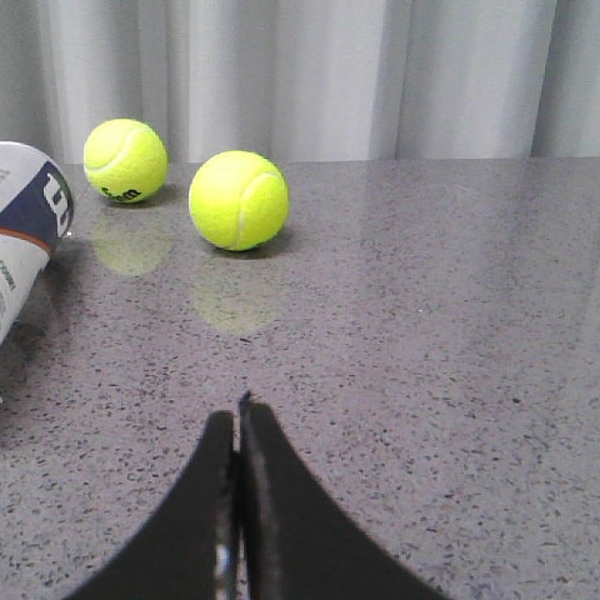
**Is the tennis ball at (x=238, y=190) less than 30 inches from where the fingers end?
[A] Yes
[B] No**
[A]

